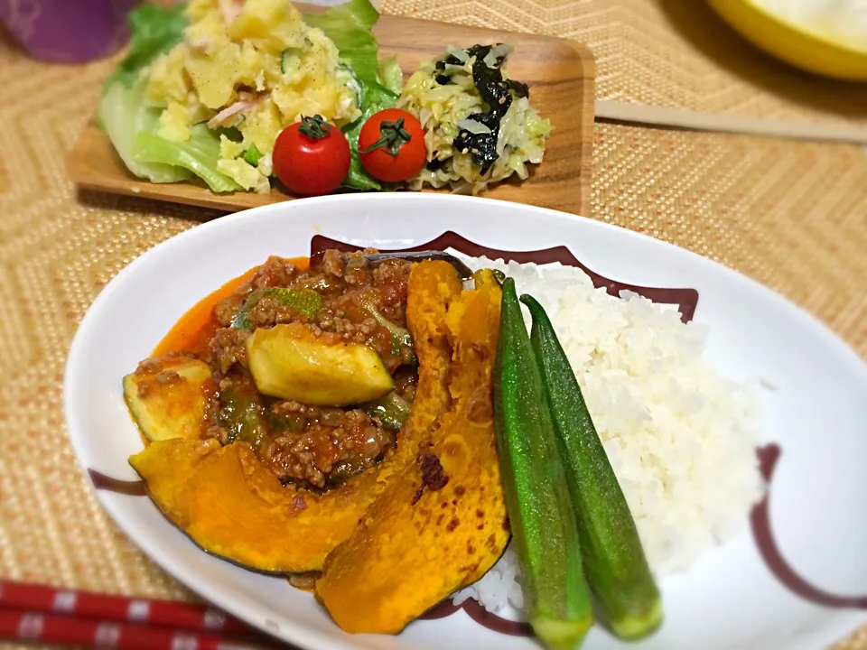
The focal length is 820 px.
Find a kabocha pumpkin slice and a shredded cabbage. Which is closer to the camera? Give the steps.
Kabocha pumpkin slice: at (433, 489), depth ≈ 19.1 cm
Shredded cabbage: at (455, 117), depth ≈ 29.8 cm
Comparison: 19.1 < 29.8
Closer to the camera: kabocha pumpkin slice
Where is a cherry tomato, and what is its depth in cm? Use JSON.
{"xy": [311, 157], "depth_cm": 27.6}
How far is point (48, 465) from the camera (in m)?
0.226
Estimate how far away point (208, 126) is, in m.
0.300
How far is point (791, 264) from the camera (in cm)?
25.5
